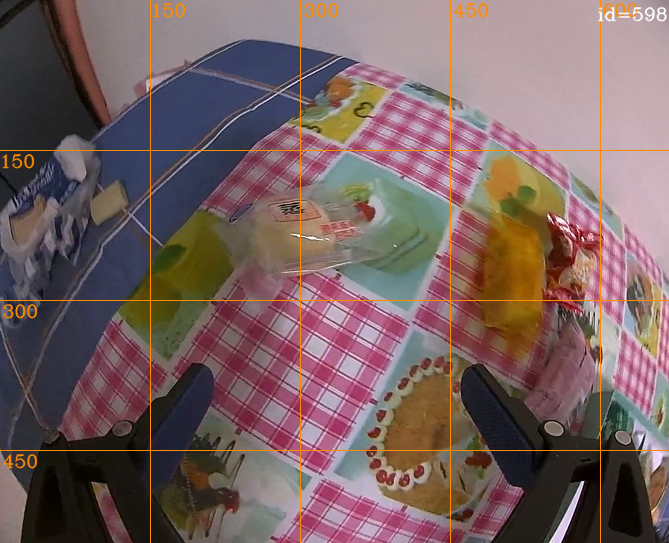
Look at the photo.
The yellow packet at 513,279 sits 0.176 metres from the camera.
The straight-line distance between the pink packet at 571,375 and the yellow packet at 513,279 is 0.090 metres.
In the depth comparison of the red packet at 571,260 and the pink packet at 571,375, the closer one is the pink packet.
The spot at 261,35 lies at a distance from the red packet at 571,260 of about 0.549 metres.
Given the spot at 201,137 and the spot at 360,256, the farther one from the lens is the spot at 201,137.
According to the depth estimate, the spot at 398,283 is 0.213 metres from the camera.
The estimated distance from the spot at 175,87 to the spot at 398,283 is 0.407 metres.
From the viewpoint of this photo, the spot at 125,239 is 0.212 metres away.
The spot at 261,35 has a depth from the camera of 0.376 metres.
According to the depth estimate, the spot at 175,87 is 0.317 metres from the camera.
